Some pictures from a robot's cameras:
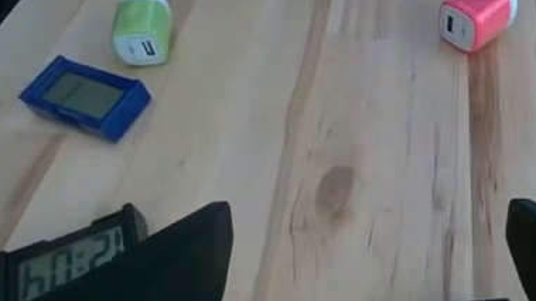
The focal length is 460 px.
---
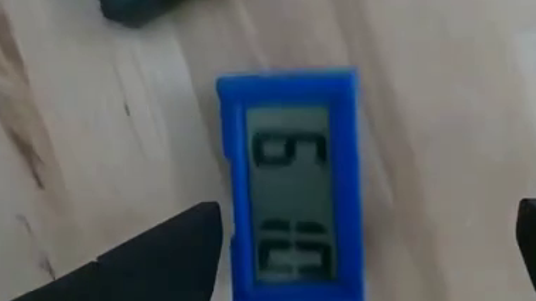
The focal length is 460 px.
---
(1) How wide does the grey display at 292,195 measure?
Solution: The physical width of the grey display at 292,195 comes out to 2.0 centimetres.
